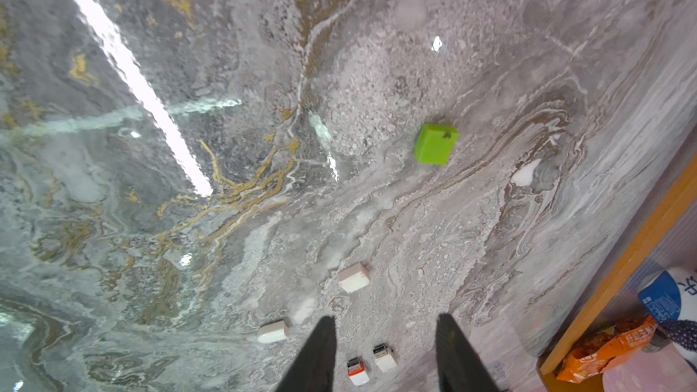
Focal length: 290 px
Input: From where the fingers are now, what move reaches the small green cover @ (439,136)? Give all three directions. Round it.
Output: right: 2 centimeters, up: 4 centimeters, forward: 6 centimeters
